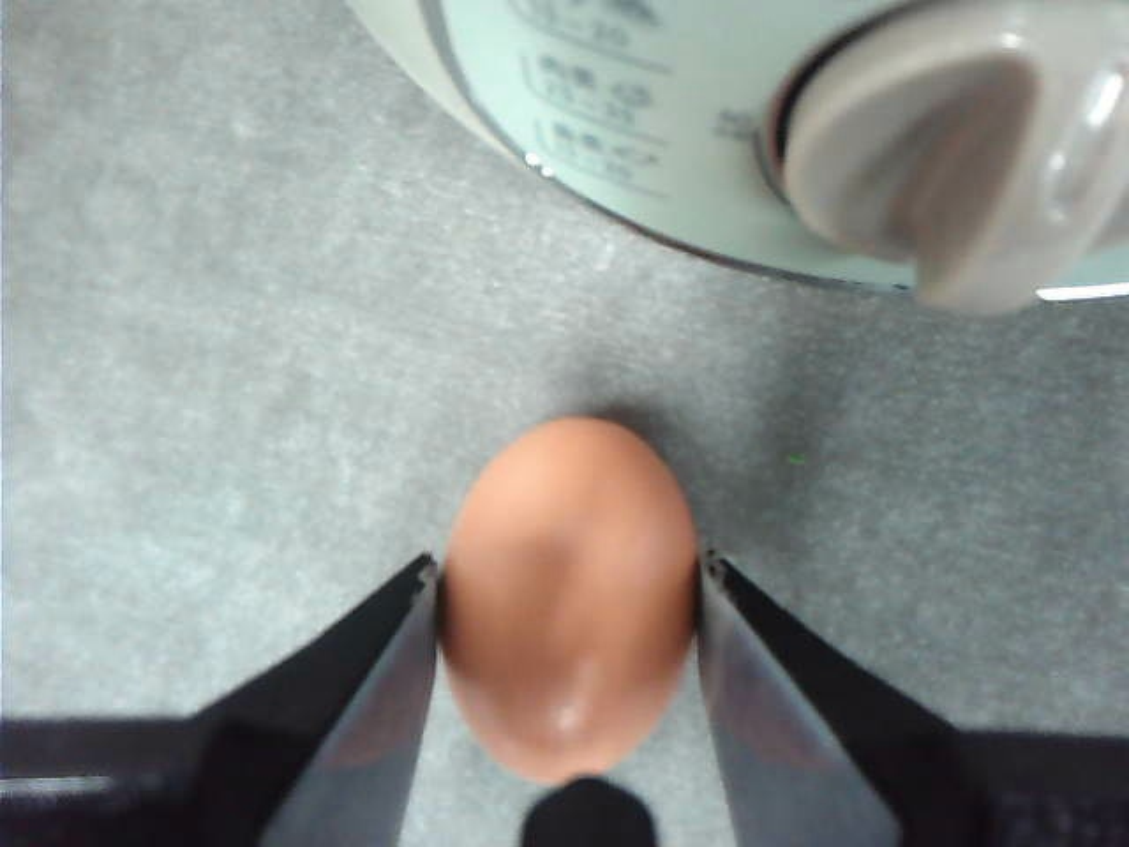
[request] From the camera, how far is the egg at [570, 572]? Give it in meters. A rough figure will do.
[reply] 0.11
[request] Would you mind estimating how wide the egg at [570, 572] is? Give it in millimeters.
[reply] 38
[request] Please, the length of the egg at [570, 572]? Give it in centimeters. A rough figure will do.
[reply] 5
